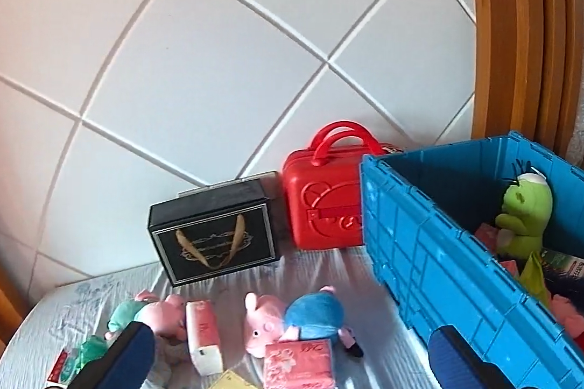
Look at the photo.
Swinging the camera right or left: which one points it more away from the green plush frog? left
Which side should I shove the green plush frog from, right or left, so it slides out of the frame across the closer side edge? left
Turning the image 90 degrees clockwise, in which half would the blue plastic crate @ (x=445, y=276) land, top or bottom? bottom
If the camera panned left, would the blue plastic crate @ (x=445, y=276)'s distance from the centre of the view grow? yes
